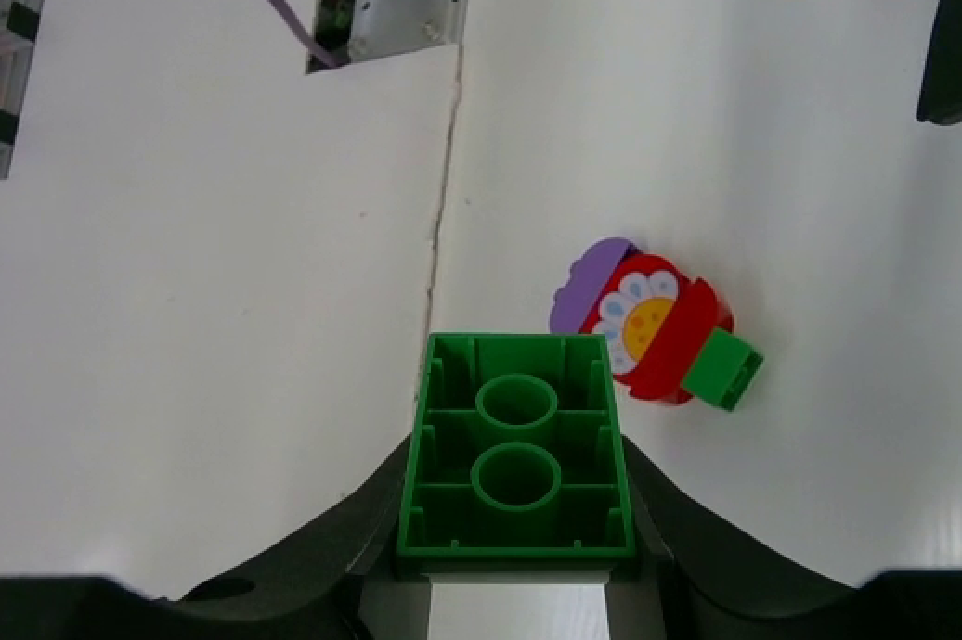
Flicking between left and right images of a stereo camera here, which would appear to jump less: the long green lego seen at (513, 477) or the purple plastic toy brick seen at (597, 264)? the purple plastic toy brick
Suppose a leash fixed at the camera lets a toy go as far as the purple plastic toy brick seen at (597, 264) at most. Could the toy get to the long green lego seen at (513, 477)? yes
